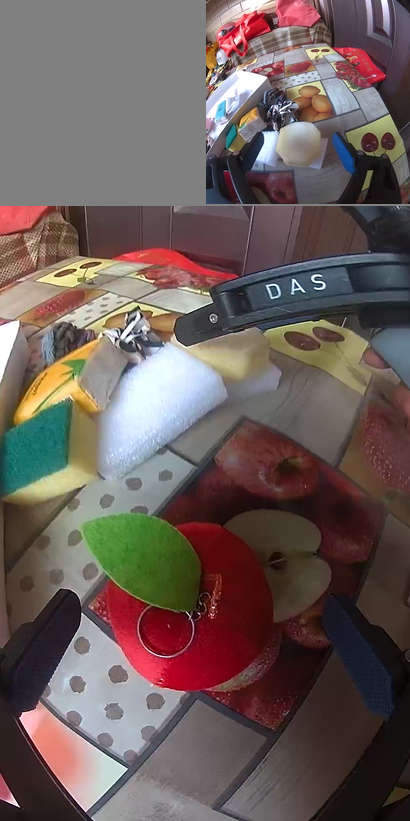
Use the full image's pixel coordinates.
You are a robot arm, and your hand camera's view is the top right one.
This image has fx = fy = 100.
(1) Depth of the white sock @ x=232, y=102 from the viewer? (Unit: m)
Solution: Looks like 0.205 meters.
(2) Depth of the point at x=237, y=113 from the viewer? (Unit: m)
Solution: Looks like 0.175 meters.
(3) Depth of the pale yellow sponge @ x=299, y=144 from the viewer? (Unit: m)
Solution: Looks like 0.116 meters.
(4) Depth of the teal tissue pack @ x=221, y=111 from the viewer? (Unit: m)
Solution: Looks like 0.192 meters.
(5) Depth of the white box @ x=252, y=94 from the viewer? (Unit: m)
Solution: Looks like 0.202 meters.
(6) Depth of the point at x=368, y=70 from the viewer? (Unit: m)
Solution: Looks like 0.446 meters.
